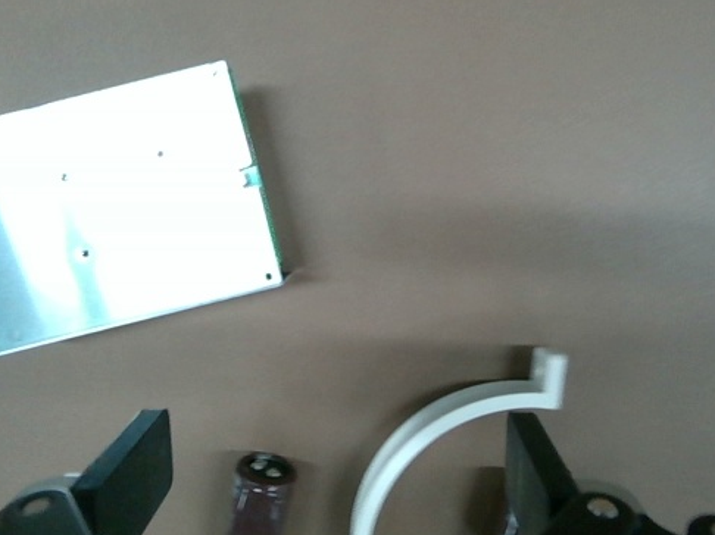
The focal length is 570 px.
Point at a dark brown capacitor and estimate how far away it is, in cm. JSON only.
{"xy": [256, 518], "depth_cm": 26.8}
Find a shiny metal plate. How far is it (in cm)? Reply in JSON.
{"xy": [112, 203], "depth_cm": 24.0}
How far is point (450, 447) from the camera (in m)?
0.291
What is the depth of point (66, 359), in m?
0.282
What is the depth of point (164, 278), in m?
0.242
